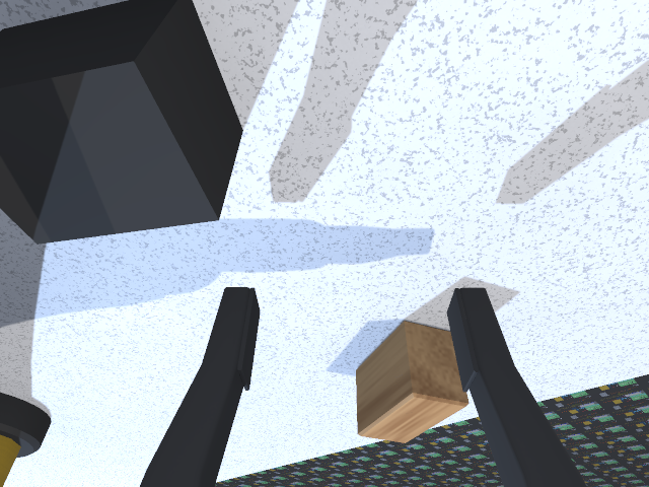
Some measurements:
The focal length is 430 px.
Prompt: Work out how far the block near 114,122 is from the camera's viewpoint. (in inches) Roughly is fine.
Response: 3 inches.

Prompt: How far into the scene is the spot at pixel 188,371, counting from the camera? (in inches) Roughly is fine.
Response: 10 inches.

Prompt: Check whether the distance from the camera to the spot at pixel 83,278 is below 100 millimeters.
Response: No.

